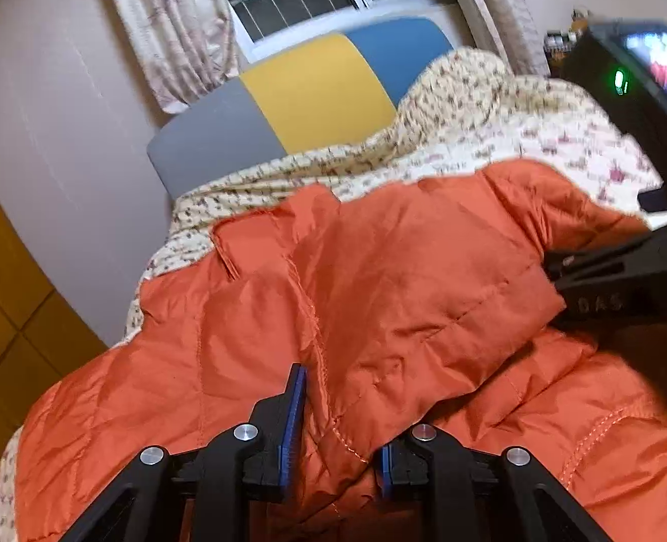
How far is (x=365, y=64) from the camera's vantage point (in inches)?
34.03

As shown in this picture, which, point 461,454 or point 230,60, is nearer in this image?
point 461,454

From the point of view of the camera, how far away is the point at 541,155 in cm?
28.7

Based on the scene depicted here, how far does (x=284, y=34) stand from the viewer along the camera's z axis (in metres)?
1.058

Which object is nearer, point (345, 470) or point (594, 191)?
point (345, 470)

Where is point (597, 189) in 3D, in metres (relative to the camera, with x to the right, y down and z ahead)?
(0.240, -0.082, 0.203)

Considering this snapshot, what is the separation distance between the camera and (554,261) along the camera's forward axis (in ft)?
0.477

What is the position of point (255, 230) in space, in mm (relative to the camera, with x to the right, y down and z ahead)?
(-66, -35, 260)

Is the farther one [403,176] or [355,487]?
[403,176]

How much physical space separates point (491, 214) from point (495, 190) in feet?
0.094

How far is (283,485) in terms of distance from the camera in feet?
0.188

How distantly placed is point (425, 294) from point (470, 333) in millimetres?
18

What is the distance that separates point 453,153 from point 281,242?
0.884ft

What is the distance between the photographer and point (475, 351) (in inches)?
3.17

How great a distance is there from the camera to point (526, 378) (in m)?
0.083

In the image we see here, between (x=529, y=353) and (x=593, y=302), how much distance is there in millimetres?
36

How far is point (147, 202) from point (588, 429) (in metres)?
1.443

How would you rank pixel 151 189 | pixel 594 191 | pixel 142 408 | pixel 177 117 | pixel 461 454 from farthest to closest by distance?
pixel 151 189 → pixel 177 117 → pixel 594 191 → pixel 142 408 → pixel 461 454

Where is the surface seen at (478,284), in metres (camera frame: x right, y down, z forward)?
(0.045, 0.004, 0.090)

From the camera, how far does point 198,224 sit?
0.864 m

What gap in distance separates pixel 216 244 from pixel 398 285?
0.191 metres

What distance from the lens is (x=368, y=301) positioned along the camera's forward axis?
0.107 meters

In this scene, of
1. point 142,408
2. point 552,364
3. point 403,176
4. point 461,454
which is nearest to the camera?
point 461,454
